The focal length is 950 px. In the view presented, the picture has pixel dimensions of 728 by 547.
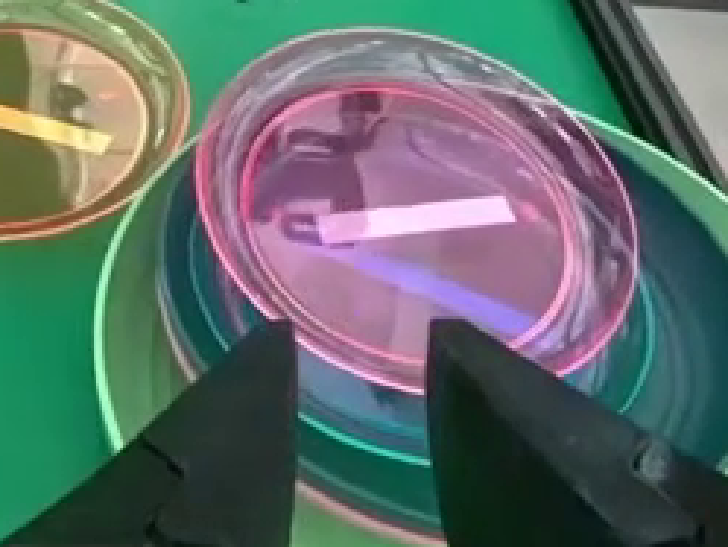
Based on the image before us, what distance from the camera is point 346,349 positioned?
29.2 centimetres

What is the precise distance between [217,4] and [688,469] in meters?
0.423

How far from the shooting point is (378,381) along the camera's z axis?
28.6 centimetres

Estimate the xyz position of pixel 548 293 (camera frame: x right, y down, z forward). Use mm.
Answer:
(60, 6, 329)

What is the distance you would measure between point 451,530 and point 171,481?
39 millimetres

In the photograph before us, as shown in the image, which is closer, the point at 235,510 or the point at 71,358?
the point at 235,510

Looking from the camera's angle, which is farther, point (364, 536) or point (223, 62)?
point (223, 62)

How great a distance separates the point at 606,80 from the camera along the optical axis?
18.94 inches

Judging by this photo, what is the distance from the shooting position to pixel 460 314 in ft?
1.043

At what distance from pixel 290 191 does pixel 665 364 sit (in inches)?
5.27

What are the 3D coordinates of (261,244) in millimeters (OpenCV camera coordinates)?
(-34, -10, 312)

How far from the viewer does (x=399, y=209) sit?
341 mm

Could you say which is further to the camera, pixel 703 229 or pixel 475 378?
pixel 703 229

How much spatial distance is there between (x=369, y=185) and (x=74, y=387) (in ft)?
0.409

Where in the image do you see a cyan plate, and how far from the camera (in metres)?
(200,311), 0.286 metres

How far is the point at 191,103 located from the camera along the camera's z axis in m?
0.412

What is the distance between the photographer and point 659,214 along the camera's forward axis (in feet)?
1.178

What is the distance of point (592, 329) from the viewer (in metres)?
0.317
